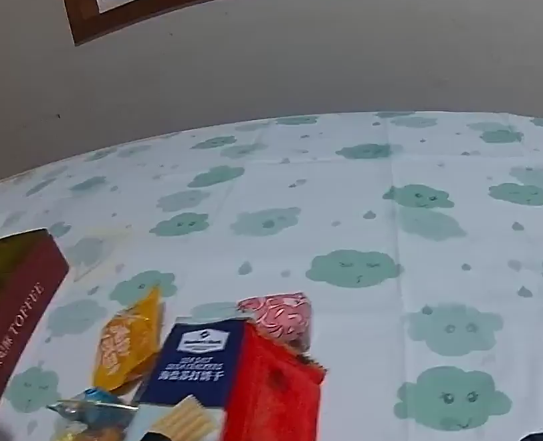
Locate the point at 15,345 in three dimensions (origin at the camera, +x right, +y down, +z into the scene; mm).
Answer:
(-234, 94, 305)

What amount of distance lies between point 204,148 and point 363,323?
40.1 cm

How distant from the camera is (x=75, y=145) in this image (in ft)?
4.834

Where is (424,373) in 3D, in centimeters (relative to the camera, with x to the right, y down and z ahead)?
(9.0, 8.9, 21.6)

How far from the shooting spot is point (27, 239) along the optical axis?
39.0 cm

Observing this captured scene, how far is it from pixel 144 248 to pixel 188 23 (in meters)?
1.027

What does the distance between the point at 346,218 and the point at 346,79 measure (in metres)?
0.932

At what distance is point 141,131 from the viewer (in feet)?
4.589

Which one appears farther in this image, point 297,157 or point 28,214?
point 28,214

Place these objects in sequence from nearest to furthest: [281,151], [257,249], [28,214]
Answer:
[257,249]
[281,151]
[28,214]

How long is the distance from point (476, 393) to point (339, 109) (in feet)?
3.709

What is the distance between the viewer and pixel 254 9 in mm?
1120

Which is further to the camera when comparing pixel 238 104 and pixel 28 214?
pixel 238 104

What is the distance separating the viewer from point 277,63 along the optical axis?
119.5 cm

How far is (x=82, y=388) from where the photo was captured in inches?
10.38

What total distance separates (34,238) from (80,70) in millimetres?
1179

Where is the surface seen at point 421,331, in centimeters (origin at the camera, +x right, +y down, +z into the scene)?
(9.6, 7.0, 24.4)

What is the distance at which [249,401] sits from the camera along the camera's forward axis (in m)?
0.180

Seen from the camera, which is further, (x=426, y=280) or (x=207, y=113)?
(x=207, y=113)

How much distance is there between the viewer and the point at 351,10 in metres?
1.067

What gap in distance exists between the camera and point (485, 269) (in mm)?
278

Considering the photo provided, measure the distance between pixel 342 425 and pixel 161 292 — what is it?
192 mm

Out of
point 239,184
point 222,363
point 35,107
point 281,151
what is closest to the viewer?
point 222,363
